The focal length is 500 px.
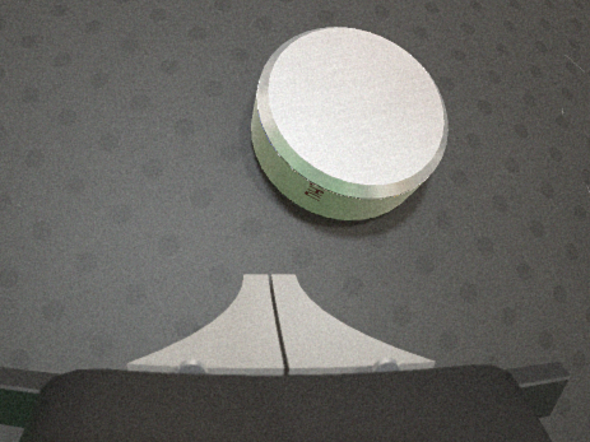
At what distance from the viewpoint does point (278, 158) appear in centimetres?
19.4

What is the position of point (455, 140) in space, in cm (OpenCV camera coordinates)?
(8.4, -4.0, 24.6)

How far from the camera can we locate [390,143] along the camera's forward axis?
0.646 ft

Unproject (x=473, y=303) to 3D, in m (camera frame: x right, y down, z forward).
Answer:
(0.083, 0.039, 0.220)

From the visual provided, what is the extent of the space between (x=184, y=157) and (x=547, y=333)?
19.4cm

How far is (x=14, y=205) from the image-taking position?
195mm

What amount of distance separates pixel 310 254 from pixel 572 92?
0.21 meters

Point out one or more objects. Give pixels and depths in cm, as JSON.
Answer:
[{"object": "can", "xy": [347, 122], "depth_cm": 19.6}]

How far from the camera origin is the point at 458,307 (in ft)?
0.71

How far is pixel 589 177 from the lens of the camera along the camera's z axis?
25.8 cm

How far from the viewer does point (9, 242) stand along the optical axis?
0.621 feet

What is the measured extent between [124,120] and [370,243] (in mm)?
126

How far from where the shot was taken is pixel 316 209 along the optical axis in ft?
0.69

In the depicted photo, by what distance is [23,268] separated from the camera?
187mm
